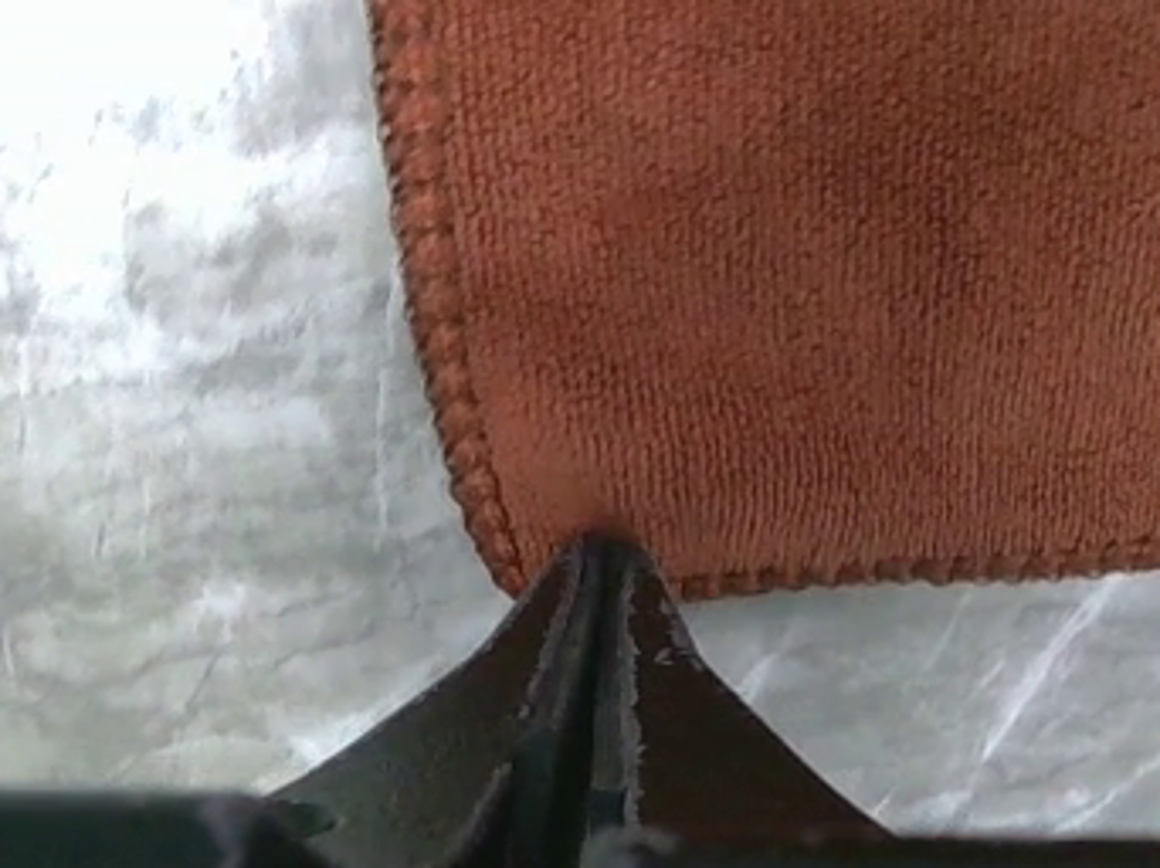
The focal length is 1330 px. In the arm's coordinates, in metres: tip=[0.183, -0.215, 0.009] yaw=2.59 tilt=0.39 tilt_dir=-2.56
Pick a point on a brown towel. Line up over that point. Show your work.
Brown towel: at (1042, 83)
Spot straight below the gripper: (600, 557)
Error right in the picture ≈ 0.045 m
Error up in the picture ≈ 0.053 m
Picture right, in the arm's axes = (cos(yaw), sin(yaw)) = (cos(2.59), sin(2.59)) = (-0.852, 0.524)
Picture up, in the arm's axes = (-sin(yaw), cos(yaw)) = (-0.524, -0.852)
Move = error right × picture right + error up × picture up = 0.045 × (-0.852, 0.524) + 0.053 × (-0.524, -0.852) = (-0.066, -0.022) m
New position = tip + move = (0.183, -0.215) + (-0.066, -0.022) = (0.117, -0.237) m
Length of the move = √((-0.066)² + (-0.022)²) = 0.070 m
Lined up already (within 0.02 m)? 0.070 ≥ 0.02, so no
